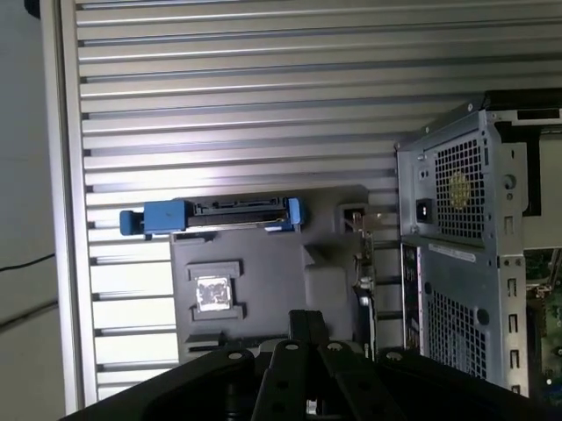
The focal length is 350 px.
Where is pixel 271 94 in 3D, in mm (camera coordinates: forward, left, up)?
(377, 11, 131)

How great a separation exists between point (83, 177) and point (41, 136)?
3.347 feet

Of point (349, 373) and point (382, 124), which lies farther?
point (382, 124)

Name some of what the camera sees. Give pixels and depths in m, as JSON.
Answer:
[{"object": "holder", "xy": [262, 280], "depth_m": 0.372}]

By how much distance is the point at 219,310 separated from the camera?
36.2 centimetres

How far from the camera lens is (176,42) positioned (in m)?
0.375

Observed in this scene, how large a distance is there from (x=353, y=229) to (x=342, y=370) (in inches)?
9.11

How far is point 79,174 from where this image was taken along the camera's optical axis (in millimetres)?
375

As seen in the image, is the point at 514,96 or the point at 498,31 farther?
the point at 498,31

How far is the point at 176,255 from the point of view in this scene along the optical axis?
0.369 metres

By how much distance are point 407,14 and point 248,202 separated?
1.003ft

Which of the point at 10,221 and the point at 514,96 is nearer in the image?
the point at 514,96

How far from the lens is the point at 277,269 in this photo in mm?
372

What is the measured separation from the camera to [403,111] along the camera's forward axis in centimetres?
37.8

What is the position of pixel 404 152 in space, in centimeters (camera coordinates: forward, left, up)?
(36.8, -13.0, 6.6)

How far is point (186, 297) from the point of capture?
368 millimetres

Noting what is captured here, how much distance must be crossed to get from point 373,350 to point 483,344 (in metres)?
0.094

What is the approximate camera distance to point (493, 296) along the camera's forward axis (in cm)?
21.5
